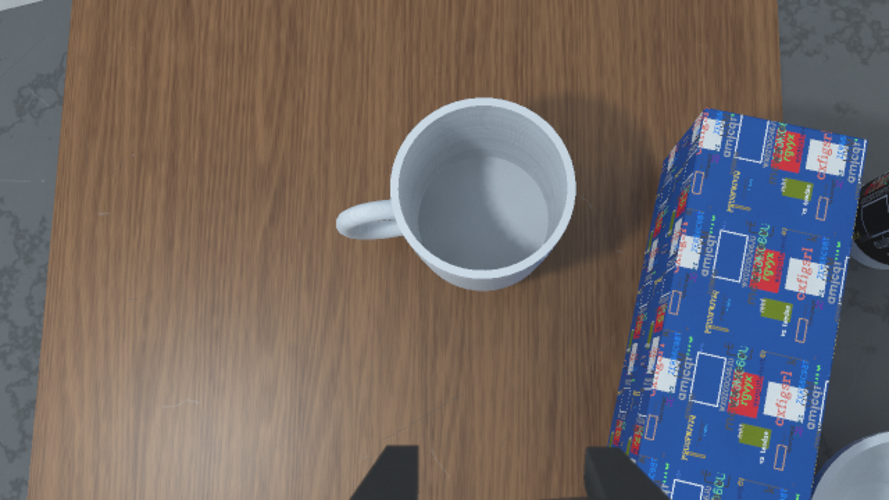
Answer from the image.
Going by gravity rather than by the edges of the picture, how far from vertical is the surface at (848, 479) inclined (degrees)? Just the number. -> 50
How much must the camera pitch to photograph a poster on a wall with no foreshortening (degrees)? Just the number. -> 81
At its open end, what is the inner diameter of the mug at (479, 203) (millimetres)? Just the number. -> 81
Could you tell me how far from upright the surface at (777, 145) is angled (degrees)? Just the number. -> 90
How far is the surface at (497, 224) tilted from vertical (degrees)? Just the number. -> 90
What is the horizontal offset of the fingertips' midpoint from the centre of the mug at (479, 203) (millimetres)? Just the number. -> 106
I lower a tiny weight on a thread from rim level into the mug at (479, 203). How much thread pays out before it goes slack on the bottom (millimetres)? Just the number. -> 82
